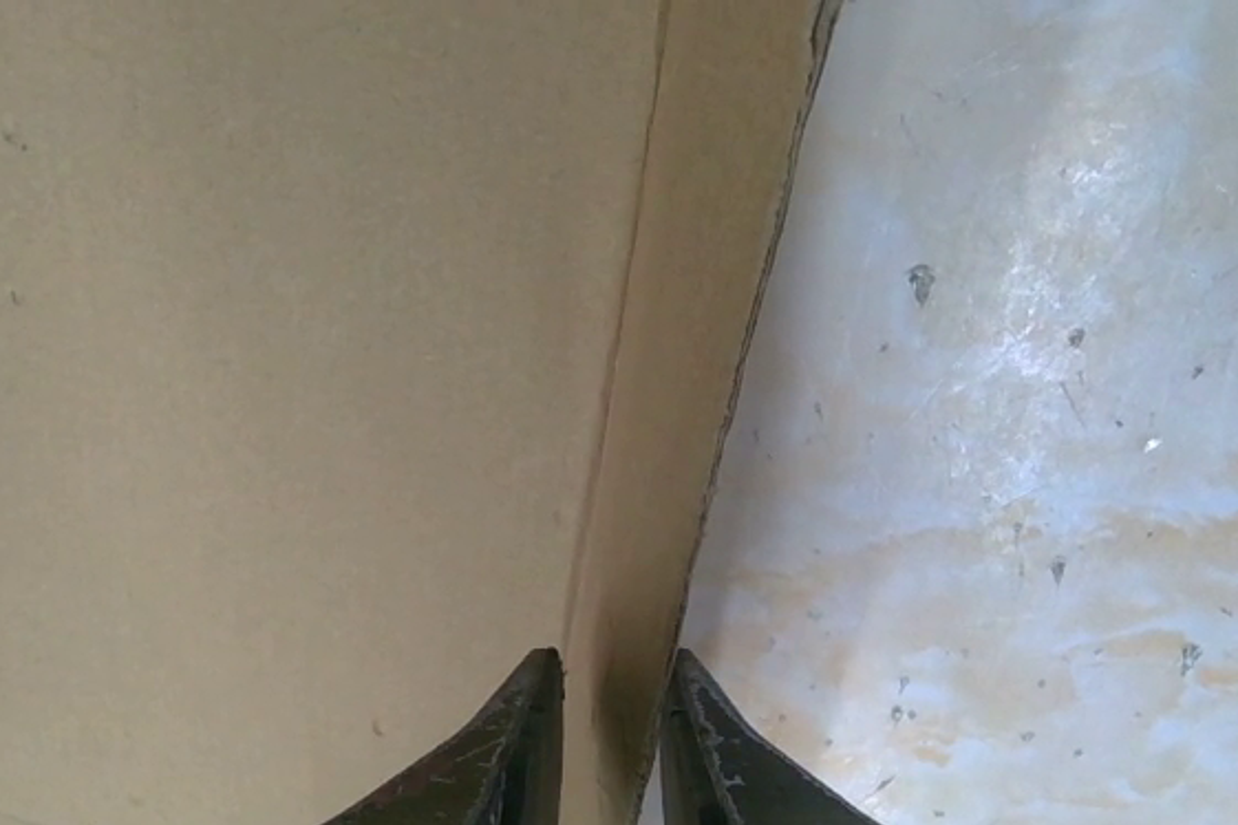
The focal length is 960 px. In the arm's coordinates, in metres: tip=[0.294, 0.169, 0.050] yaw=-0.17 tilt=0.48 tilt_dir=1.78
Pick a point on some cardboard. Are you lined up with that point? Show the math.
Cardboard: at (228, 303)
Going straight down, the gripper lands at: (647, 572)
Error right in the image ≈ -0.075 m
Error up in the image ≈ 0.048 m
Image right, in the arm's axes = (cos(yaw), sin(yaw)) = (cos(-0.17), sin(-0.17)) = (0.986, -0.169)
Image up, in the arm's axes = (-sin(yaw), cos(yaw)) = (0.169, 0.986)
Move = error right × image right + error up × image up = -0.075 × (0.986, -0.169) + 0.048 × (0.169, 0.986) = (-0.066, 0.060) m
Target = tip + move = (0.294, 0.169) + (-0.066, 0.060) = (0.228, 0.229) m
Distance to move = √((-0.066)² + 0.060²) = 0.089 m
Lined up (within 0.02 m)? 0.089 ≥ 0.02, so no
